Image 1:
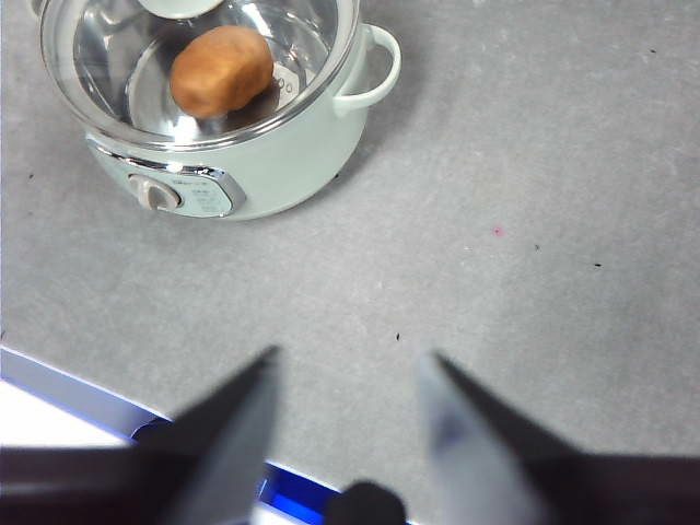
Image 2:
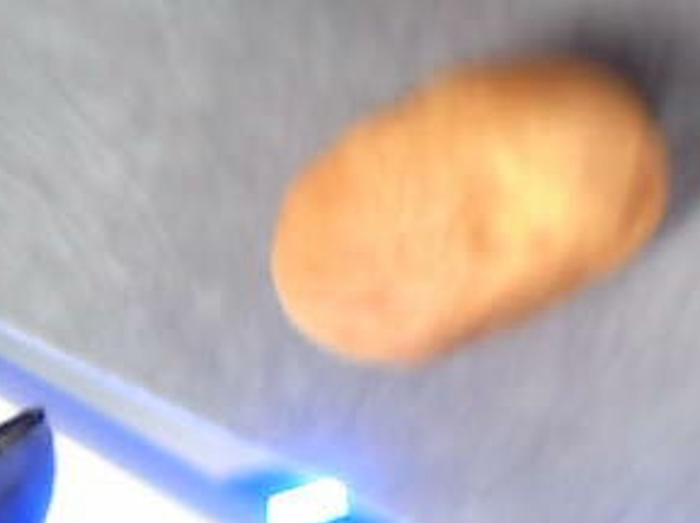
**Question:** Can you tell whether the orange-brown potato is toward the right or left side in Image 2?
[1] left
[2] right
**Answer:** 2

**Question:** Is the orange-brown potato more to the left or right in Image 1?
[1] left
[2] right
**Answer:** 1

